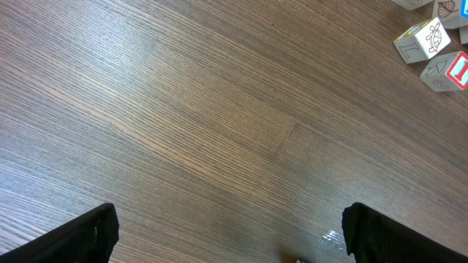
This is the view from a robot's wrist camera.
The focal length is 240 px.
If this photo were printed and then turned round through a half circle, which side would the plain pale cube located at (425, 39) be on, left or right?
Left.

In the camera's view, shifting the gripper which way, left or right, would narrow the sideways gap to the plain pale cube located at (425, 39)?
Right.

